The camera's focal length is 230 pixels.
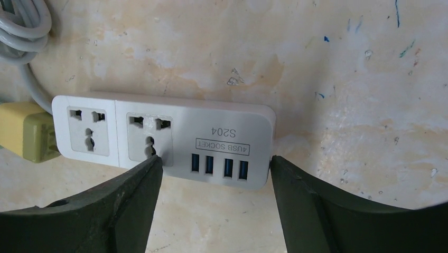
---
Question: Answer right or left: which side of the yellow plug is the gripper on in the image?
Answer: right

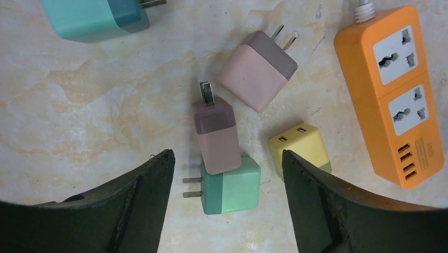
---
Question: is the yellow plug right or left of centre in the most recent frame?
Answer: right

